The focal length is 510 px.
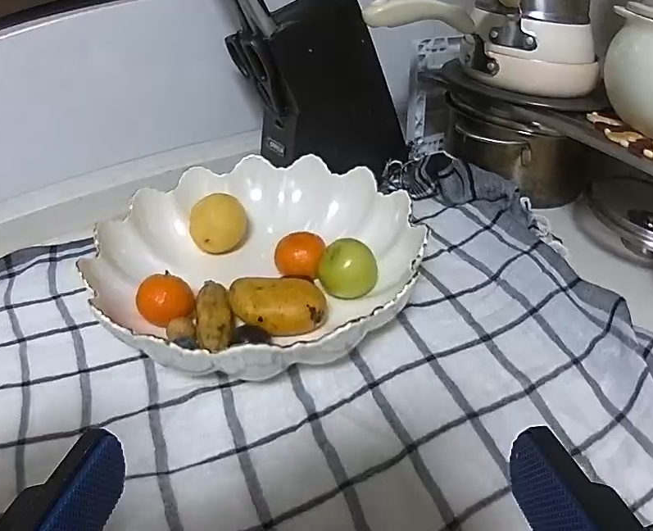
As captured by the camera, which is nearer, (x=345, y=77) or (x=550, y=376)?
(x=550, y=376)

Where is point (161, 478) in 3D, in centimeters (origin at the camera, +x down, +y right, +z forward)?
(13.7, -10.7, 29.5)

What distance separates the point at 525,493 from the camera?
3.82 inches

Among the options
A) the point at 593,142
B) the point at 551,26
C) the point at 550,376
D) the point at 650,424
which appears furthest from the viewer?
the point at 551,26

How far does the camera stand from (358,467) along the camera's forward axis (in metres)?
0.303

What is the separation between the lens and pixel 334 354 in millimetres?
344

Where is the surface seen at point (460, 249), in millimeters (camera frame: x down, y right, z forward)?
(-17, 135, 500)

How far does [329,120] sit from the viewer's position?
20.38 inches

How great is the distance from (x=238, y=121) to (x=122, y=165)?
0.152 metres

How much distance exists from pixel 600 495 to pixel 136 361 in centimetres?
37.0

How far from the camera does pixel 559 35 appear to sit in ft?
1.541

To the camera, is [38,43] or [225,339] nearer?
[225,339]

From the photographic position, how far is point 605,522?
6.8cm

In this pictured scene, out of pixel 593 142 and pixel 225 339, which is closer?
pixel 225 339

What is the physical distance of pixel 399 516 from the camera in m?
0.273

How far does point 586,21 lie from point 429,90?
224 millimetres

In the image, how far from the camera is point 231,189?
51.4 cm

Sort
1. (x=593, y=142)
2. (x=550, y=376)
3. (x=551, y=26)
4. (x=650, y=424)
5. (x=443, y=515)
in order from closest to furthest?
1. (x=443, y=515)
2. (x=650, y=424)
3. (x=550, y=376)
4. (x=593, y=142)
5. (x=551, y=26)

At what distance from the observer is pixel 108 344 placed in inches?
15.67

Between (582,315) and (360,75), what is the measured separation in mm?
326

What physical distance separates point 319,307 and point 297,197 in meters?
0.167

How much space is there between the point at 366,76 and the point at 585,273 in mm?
307

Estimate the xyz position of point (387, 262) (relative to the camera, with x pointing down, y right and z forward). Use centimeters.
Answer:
(-0.3, 5.3, 43.5)
